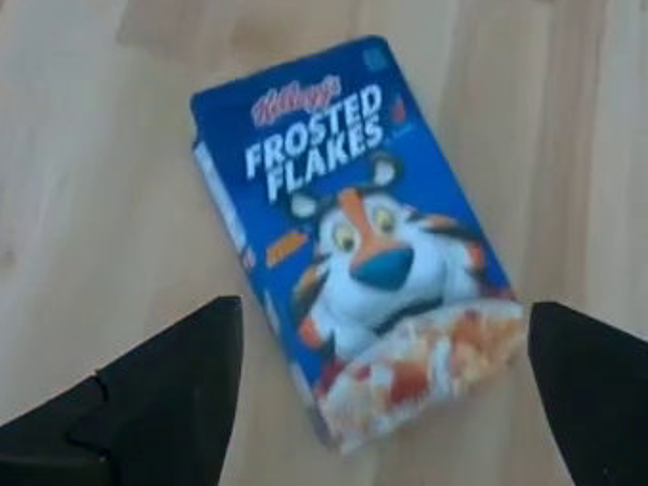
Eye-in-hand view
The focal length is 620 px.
**Question:** Depth to the surface at (23,257), please. A rough figure will do. Reply in plain English.
**Answer:** Along the camera's viewing axis, the surface at (23,257) is 0.22 meters out.

**Question:** What's the camera's distance to the surface at (117,410)? A rough figure will do. Reply in plain English.
**Answer:** The depth of the surface at (117,410) is 0.07 meters.

**Question:** Looking at this photo, what's the depth of the surface at (260,372)? A rough figure will do. Reply in plain English.
**Answer:** Along the camera's viewing axis, the surface at (260,372) is 0.22 meters out.

**Question:** Looking at this photo, is the surface at (392,347) farther from the camera than the surface at (184,144)? Yes or no?
**Answer:** no

**Question:** Which is nearer to the camera, would you say: the surface at (392,16) or the surface at (392,276)? Reply in plain English.
**Answer:** From the camera's viewpoint, the closer of the surface at (392,16) and the surface at (392,276) is the surface at (392,276).

